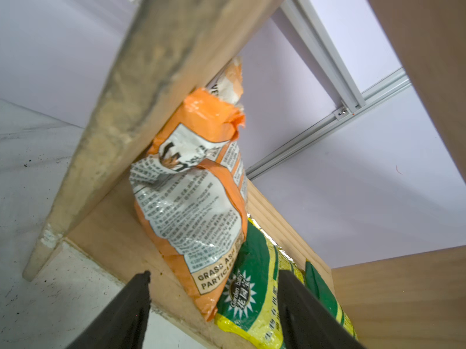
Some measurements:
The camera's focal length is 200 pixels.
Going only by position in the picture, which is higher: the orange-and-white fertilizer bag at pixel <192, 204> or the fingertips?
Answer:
the orange-and-white fertilizer bag at pixel <192, 204>
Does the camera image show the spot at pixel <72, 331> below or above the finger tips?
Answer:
below
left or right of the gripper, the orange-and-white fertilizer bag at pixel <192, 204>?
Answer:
left
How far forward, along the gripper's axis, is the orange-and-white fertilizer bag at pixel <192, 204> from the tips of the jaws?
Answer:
5.0 centimeters
